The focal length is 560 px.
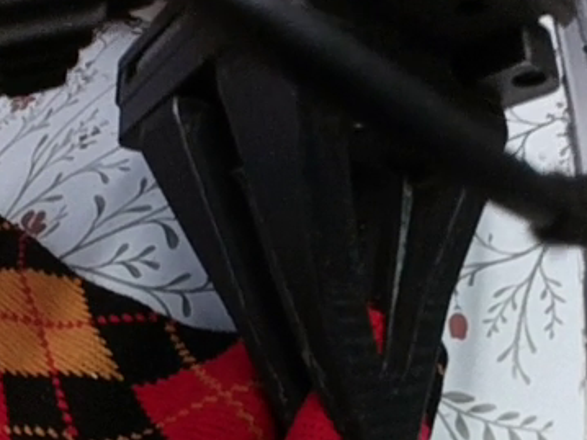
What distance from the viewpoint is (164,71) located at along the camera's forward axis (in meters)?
0.116

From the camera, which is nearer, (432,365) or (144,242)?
(432,365)

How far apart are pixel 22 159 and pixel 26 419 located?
124 millimetres

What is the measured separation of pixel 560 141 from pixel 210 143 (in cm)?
14.5

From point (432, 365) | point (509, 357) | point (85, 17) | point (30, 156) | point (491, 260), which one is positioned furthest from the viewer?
point (30, 156)

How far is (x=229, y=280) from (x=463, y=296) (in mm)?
74

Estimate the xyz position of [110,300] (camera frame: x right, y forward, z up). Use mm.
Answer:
(-50, 145, -21)

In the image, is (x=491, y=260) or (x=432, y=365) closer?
(x=432, y=365)

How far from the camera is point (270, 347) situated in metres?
0.106

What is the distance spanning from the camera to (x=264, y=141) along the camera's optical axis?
0.092 metres

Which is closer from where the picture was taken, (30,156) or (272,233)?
(272,233)

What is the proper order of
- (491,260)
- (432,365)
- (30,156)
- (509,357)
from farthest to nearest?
(30,156)
(491,260)
(509,357)
(432,365)

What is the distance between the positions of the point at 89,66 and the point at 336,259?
0.213m

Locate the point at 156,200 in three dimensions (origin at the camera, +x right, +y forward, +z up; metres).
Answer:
(-0.047, 0.187, 0.007)

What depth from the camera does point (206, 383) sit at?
0.400 feet

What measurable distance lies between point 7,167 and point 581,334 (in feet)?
0.712

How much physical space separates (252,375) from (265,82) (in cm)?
6.5

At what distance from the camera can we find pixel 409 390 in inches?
3.93

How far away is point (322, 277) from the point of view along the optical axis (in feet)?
0.301

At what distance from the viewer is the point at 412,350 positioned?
0.334 ft

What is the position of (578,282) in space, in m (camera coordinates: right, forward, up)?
(0.084, 0.150, -0.017)

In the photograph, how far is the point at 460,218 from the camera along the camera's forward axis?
11.3 centimetres

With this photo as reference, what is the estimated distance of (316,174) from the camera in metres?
0.089
